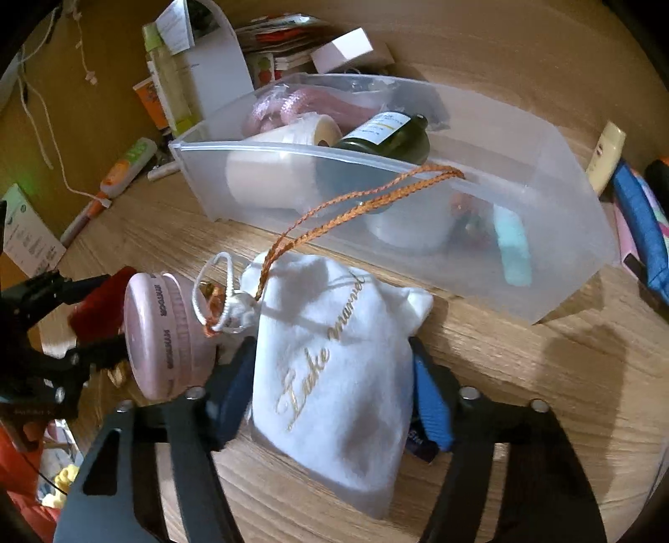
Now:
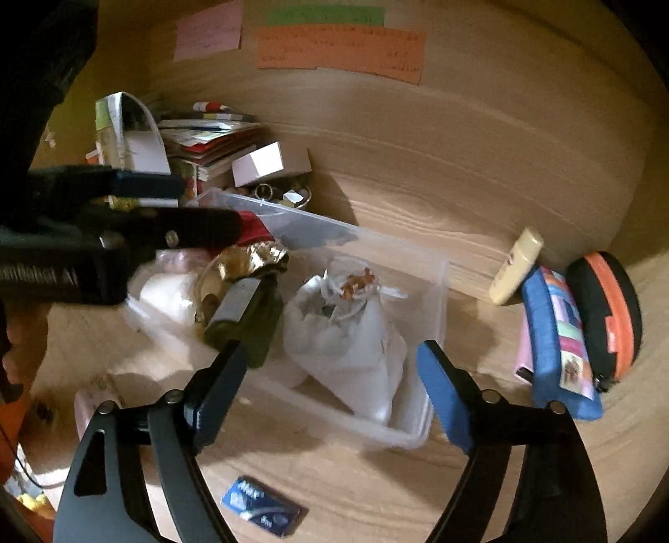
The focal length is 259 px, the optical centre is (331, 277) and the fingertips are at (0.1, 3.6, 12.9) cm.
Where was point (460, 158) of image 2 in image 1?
[536, 51]
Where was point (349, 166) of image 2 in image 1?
[431, 57]
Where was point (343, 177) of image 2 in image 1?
[426, 67]
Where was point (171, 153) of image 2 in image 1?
[245, 47]
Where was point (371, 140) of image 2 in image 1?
[450, 32]
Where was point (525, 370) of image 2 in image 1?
[631, 257]
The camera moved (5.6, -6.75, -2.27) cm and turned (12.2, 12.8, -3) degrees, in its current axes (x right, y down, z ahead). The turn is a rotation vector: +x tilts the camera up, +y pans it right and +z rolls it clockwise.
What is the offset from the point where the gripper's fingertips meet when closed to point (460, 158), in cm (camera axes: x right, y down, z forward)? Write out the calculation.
Match in image 1: (536, 51)
Lens distortion: too large to triangulate
Estimated depth ≈ 23.7 cm
Right of the camera ≈ 14.2 cm
Down from the camera ≈ -13.1 cm
From the fingertips = (right, down, depth) − fingertips = (14.2, -13.1, 23.7) − (0.1, 3.6, 12.9) = (14.1, -16.7, 10.8) cm
Between the fingers? no
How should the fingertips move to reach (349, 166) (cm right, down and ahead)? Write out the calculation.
Match in image 1: (431, 57)
Lens distortion: too large to triangulate
Estimated depth ≈ 29.6 cm
Right of the camera ≈ 2.3 cm
Down from the camera ≈ -13.6 cm
From the fingertips = (right, down, depth) − fingertips = (2.3, -13.6, 29.6) − (0.1, 3.6, 12.9) = (2.2, -17.2, 16.7) cm
Between the fingers? no
